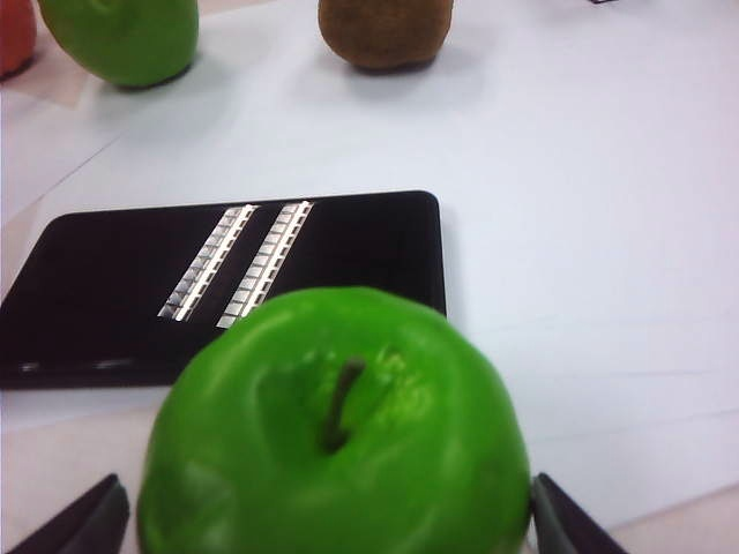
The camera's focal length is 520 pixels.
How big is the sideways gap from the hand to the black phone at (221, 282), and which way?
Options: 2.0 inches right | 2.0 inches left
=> 2.0 inches left
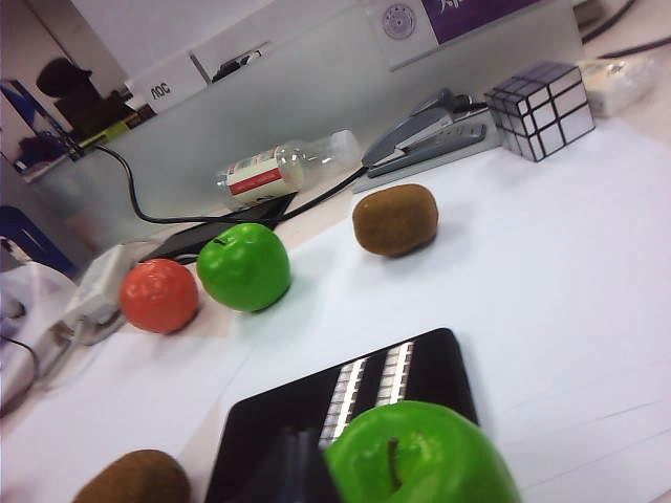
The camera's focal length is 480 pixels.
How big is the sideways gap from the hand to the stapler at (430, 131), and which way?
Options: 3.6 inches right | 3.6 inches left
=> 3.6 inches right
